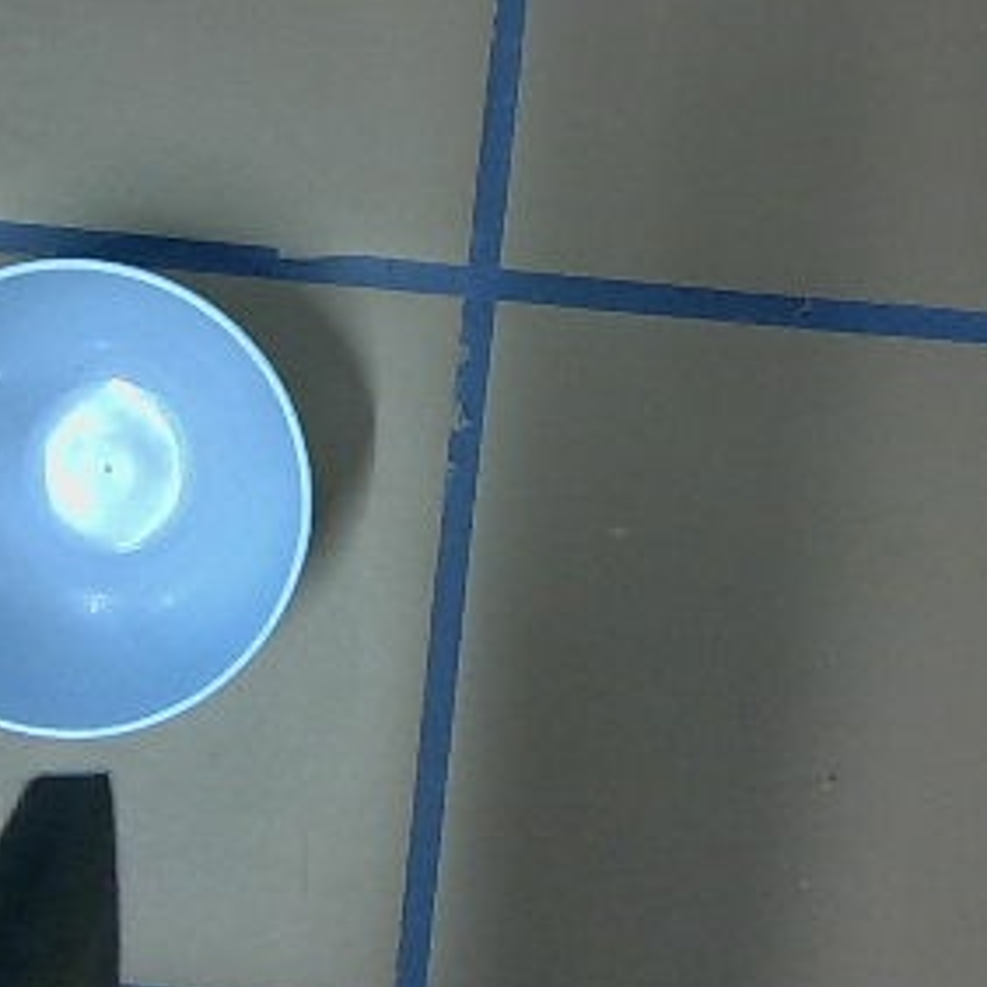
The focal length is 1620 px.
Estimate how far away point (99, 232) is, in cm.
51.3
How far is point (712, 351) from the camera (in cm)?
51.1
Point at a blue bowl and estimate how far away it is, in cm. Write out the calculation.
Position in the image: (75, 470)
Edge pixels: (71, 260), (71, 736)
Apparent span = 736 − 260 = 476 px
Actual span ≈ 13.7 cm
Distance from the camera = focal length × actual span / apparent span = 1620 × 13.7 / 476 = 46.6 cm
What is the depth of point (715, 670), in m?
0.517
